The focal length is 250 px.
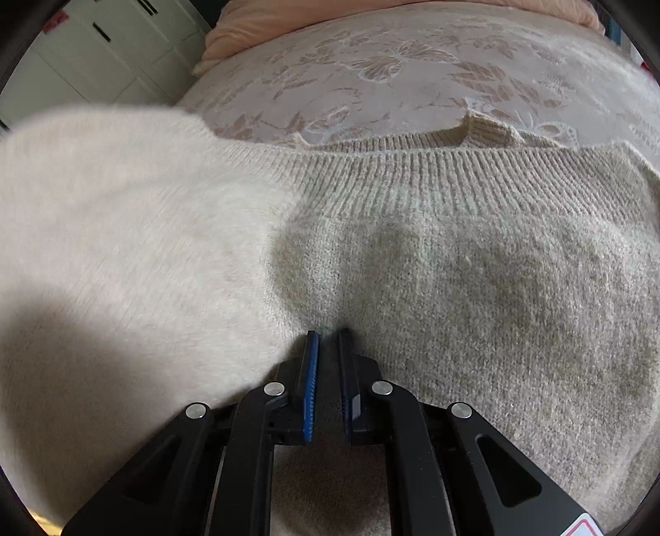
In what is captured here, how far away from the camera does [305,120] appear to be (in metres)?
0.229

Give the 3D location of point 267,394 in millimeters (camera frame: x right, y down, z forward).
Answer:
(-19, 36, 70)

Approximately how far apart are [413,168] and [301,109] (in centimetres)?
18.1

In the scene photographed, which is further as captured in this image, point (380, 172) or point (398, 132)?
point (398, 132)

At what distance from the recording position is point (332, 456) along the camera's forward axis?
86 millimetres

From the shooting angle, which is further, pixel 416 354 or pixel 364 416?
pixel 416 354

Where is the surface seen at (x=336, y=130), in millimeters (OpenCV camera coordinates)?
(5, -133, 206)

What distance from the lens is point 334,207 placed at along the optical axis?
0.140m

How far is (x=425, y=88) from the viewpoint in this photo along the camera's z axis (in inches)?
7.59

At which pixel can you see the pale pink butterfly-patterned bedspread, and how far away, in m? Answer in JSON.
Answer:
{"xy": [413, 70], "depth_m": 0.212}

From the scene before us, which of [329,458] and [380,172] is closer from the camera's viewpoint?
[329,458]

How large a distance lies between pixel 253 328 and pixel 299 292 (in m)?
0.028

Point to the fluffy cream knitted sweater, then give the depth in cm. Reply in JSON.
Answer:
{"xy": [474, 280], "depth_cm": 9.5}

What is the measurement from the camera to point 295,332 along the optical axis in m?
0.112

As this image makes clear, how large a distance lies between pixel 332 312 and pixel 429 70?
0.289 meters

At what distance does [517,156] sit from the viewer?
114 mm

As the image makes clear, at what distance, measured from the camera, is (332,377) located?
0.100 metres

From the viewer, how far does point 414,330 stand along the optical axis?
0.323 ft
